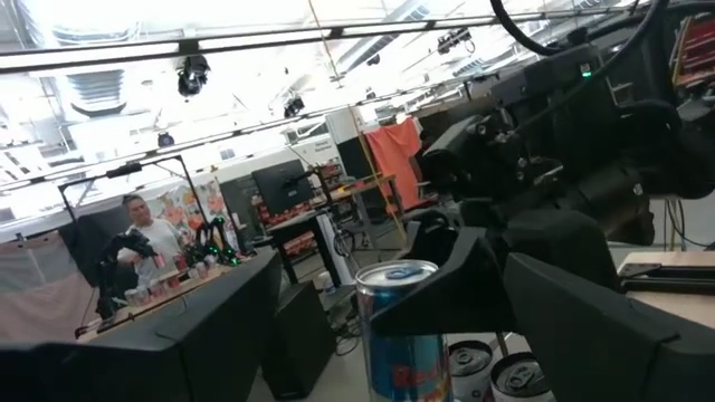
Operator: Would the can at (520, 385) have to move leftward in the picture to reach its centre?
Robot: Yes.
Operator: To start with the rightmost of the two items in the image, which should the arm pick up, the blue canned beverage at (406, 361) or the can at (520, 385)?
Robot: The can.
